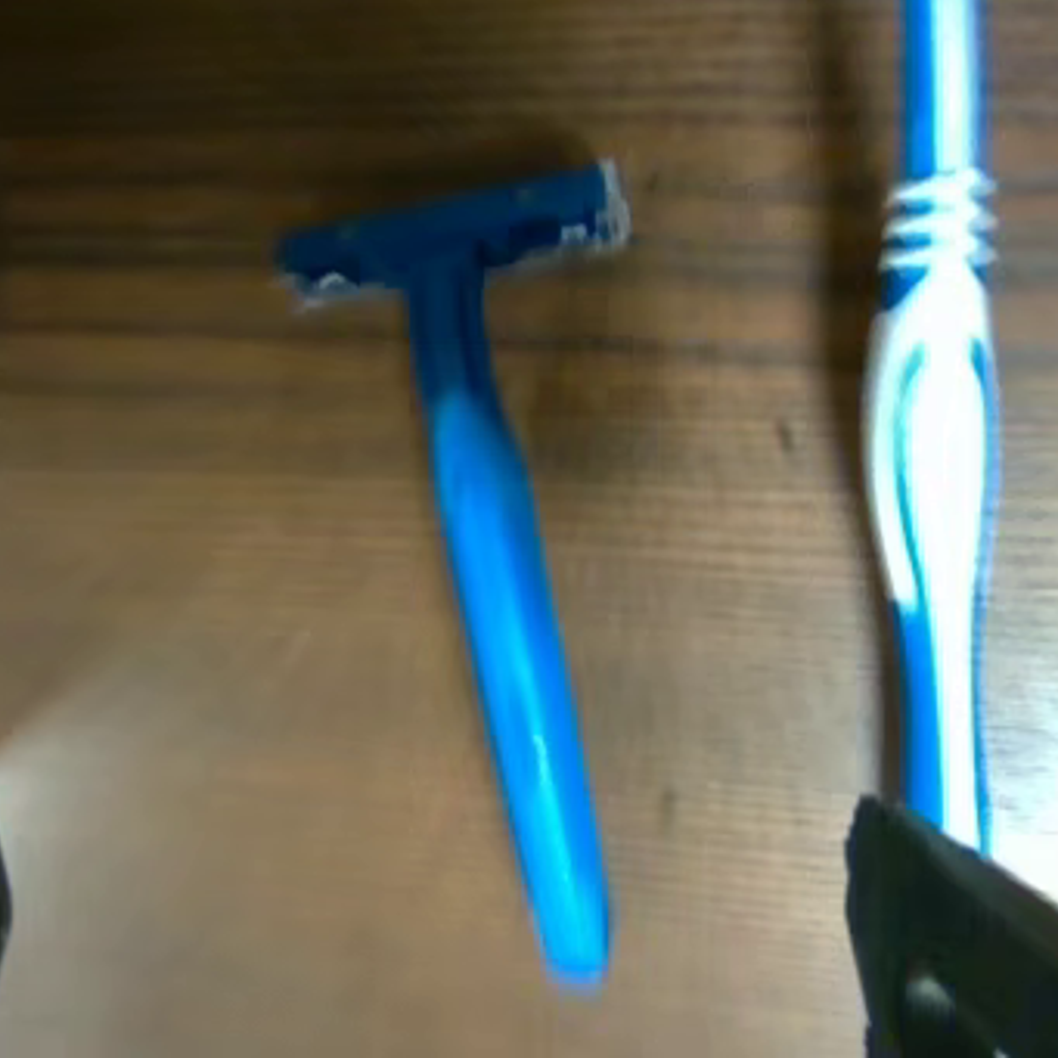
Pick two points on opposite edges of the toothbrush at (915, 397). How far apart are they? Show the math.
Actual size ~ 1.3 cm
Opposite edges: (867, 397), (994, 397)
Size in the image = 994 - 867 = 127 px
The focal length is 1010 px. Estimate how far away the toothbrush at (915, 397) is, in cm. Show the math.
Distance from the camera = focal length * actual size / size in the image = 1010 * 1.3 / 127 = 10.3 cm
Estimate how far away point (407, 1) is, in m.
0.125
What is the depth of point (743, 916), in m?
0.152
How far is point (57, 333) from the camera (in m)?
0.150
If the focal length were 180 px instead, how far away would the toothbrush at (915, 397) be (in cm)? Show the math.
Distance from the camera = focal length * actual size / size in the image = 180 * 1.3 / 127 = 1.8 cm
